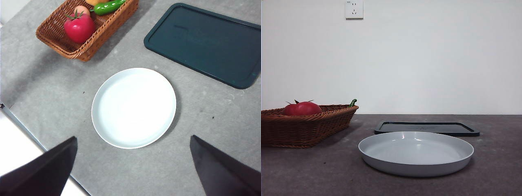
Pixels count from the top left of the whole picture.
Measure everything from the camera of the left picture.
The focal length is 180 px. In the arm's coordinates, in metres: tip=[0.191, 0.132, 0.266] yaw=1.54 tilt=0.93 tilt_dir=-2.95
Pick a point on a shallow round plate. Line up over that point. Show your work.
Shallow round plate: pixel (134, 108)
Going straight down, the gripper lands at: (172, 181)
Offset right in the picture: about -0.067 m
Offset up in the picture: about 0.146 m
Picture right, in the arm's axes = (cos(yaw), sin(yaw)) = (cos(1.54), sin(1.54)) = (0.031, 1.000)
Picture up, in the arm's axes = (-sin(yaw), cos(yaw)) = (-1.000, 0.031)
Move = offset right * picture right + offset up * picture up = -0.067 * (0.031, 1.000) + 0.146 * (-1.000, 0.031) = (-0.148, -0.062) m
Target = tip + move = (0.191, 0.132) + (-0.148, -0.062) = (0.043, 0.070) m
Distance to move = sqrt((-0.148)^2 + (-0.062)^2) = 0.160 m
Lined up before moving (within 0.02 m)? 0.160 >= 0.02, so no
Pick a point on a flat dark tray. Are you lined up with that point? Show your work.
Flat dark tray: pixel (206, 43)
Going straight down, the gripper lands at: (172, 181)
Offset right in the picture: about 0.108 m
Offset up in the picture: about 0.291 m
Picture right, in the arm's axes = (cos(yaw), sin(yaw)) = (cos(1.54), sin(1.54)) = (0.031, 1.000)
Picture up, in the arm's axes = (-sin(yaw), cos(yaw)) = (-1.000, 0.031)
Move = offset right * picture right + offset up * picture up = 0.108 * (0.031, 1.000) + 0.291 * (-1.000, 0.031) = (-0.288, 0.117) m
Target = tip + move = (0.191, 0.132) + (-0.288, 0.117) = (-0.097, 0.249) m
Distance to move = sqrt((-0.288)^2 + 0.117^2) = 0.311 m
Lined up (within 0.02 m)? 0.311 >= 0.02, so no
